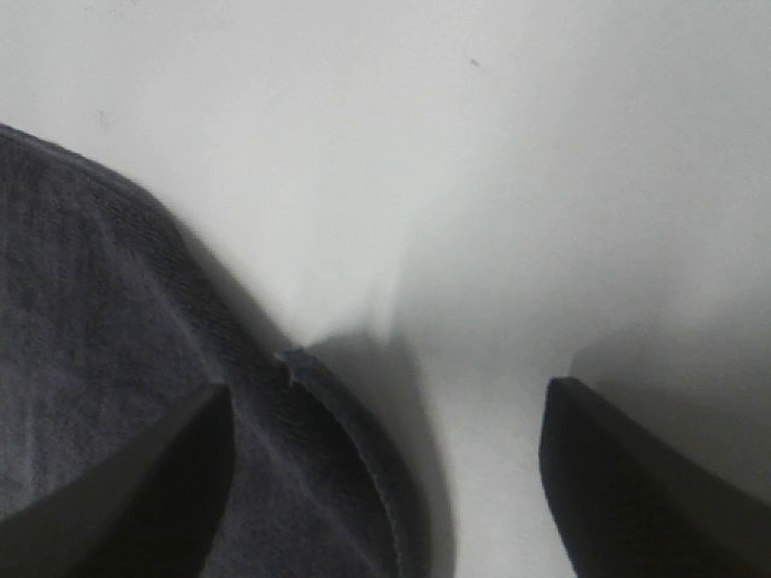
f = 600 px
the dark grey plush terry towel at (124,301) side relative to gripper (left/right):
left
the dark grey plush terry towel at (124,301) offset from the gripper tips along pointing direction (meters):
0.08
